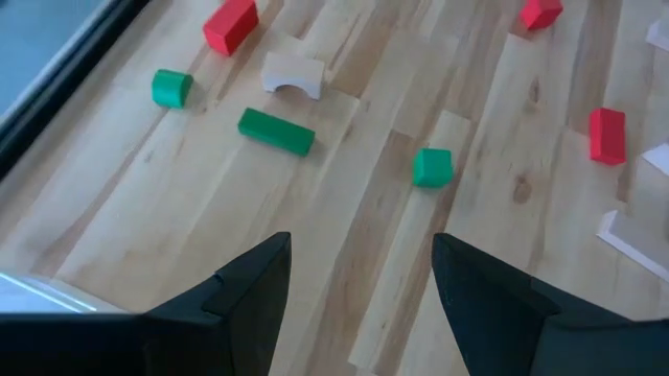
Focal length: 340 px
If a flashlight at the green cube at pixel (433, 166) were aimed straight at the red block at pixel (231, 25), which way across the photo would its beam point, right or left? left
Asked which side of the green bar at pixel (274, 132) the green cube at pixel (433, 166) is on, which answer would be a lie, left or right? left
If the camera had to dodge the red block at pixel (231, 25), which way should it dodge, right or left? right
